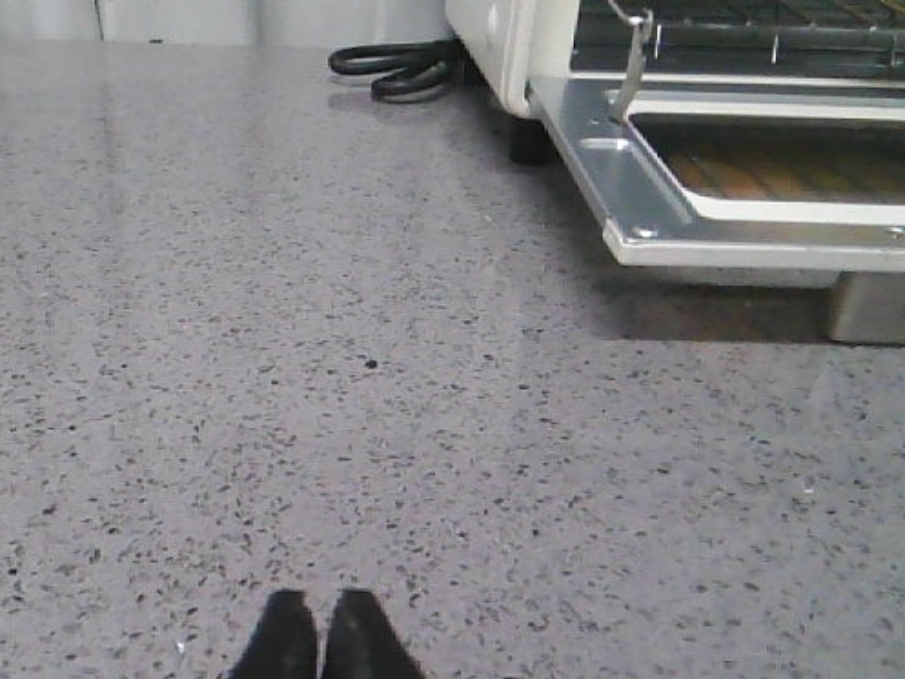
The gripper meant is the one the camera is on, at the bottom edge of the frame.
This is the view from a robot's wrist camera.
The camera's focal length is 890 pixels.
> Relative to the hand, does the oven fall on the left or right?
right
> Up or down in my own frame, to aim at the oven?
up
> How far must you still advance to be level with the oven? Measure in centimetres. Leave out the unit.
28.2
